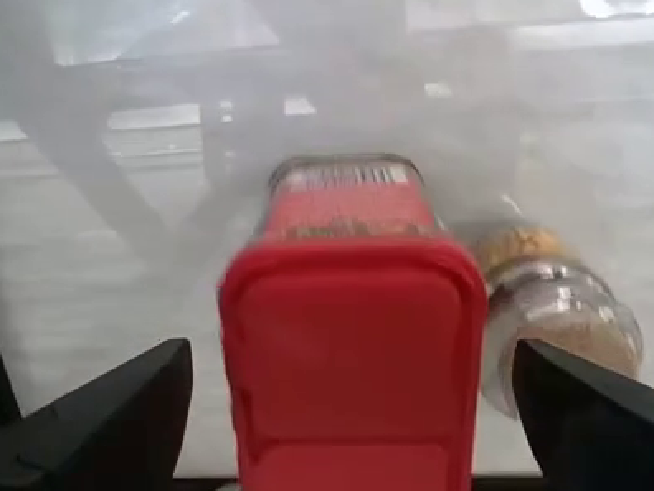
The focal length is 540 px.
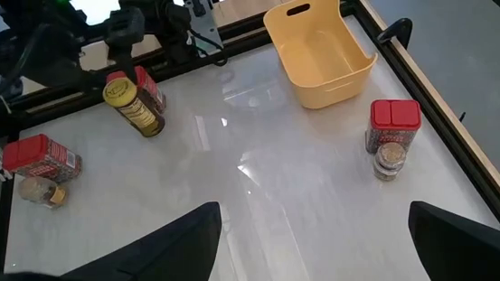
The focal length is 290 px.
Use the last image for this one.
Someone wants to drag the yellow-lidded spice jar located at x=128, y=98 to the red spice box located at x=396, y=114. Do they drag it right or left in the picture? right
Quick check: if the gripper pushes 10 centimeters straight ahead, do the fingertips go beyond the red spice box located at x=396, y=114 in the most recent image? no
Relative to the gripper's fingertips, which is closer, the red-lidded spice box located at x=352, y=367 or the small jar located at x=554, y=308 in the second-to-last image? the red-lidded spice box
